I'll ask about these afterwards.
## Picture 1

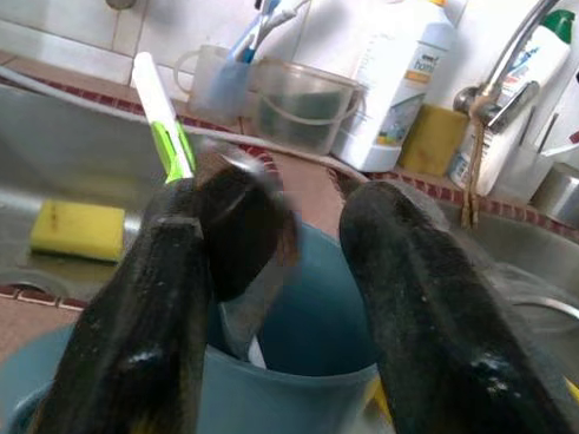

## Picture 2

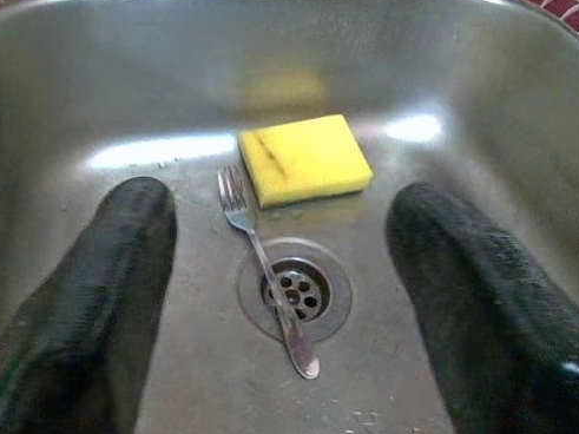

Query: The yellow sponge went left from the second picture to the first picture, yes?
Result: yes
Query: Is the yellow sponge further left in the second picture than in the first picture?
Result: no
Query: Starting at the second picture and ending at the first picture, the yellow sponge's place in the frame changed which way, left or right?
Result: left
